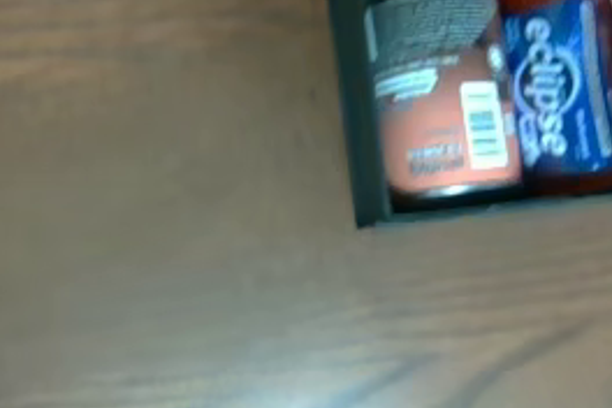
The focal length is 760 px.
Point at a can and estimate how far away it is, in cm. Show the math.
Pixel: (441, 77)
Edges: (375, 85), (506, 69)
Size in pixels = √((506 - 375)² + (85 - 69)²) = 132 px
True size ≈ 5.6 cm
Depth = focal length · true size / size in pixels = 760 · 5.6 / 132 = 32.2 cm
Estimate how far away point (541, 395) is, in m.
0.38
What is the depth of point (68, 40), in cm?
40.6
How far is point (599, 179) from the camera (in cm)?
34.5
